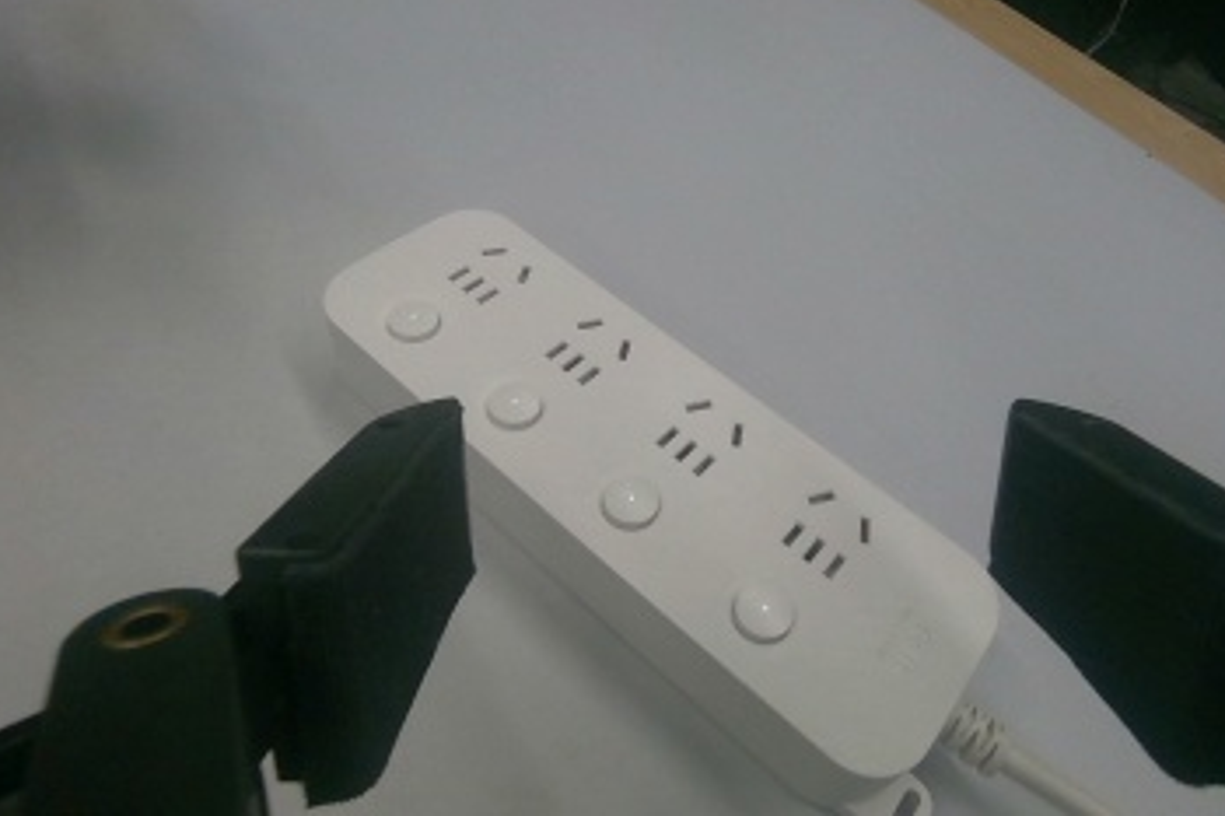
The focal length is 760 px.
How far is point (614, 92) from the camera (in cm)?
36.5
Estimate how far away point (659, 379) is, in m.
0.220
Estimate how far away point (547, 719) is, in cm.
19.1
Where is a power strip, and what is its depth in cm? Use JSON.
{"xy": [803, 607], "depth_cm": 18.3}
